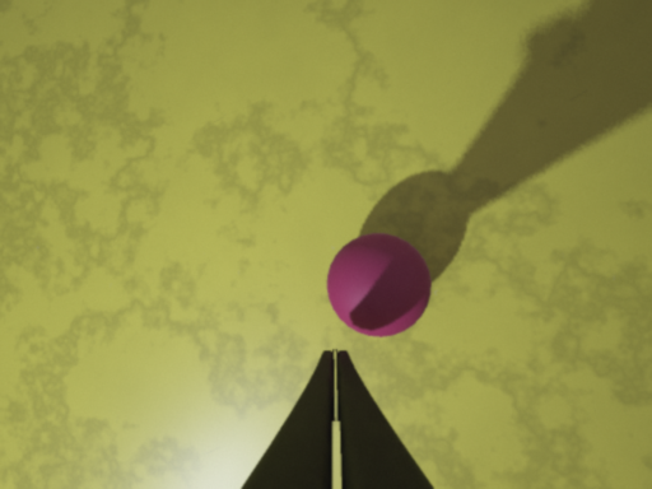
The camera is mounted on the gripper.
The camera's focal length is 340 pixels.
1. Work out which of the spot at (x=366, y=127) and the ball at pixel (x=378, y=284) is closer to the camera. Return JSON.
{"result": "ball at pixel (x=378, y=284)"}
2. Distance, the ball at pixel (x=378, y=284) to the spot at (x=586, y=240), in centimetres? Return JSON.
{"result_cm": 13.4}
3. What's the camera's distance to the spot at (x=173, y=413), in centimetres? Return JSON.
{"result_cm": 23.7}
